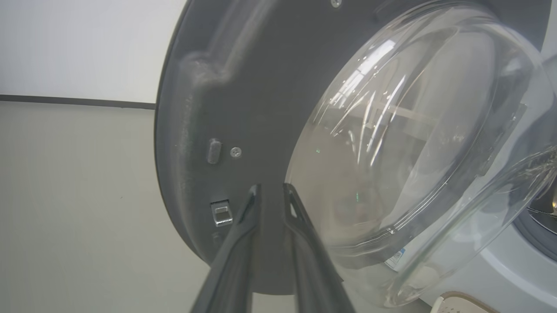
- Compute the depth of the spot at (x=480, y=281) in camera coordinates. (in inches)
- 16.8 inches
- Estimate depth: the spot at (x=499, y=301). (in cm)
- 40.5 centimetres
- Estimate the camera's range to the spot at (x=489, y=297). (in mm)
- 418 millimetres
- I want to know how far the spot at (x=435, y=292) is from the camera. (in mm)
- 483 millimetres
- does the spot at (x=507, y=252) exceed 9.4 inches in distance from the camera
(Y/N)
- Y
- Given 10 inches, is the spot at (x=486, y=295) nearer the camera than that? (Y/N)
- N
